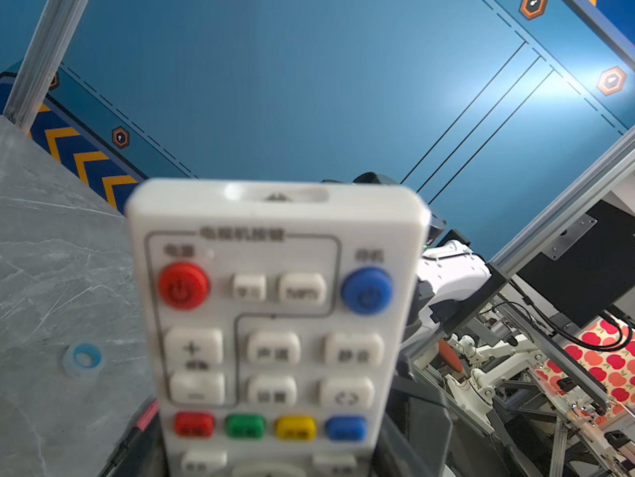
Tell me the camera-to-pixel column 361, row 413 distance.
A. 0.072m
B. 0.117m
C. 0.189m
A

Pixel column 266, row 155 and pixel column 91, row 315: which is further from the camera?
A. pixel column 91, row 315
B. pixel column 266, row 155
B

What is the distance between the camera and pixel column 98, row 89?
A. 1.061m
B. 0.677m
B

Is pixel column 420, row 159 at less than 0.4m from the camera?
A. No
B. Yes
A

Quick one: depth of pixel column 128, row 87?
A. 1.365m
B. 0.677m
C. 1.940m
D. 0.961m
B

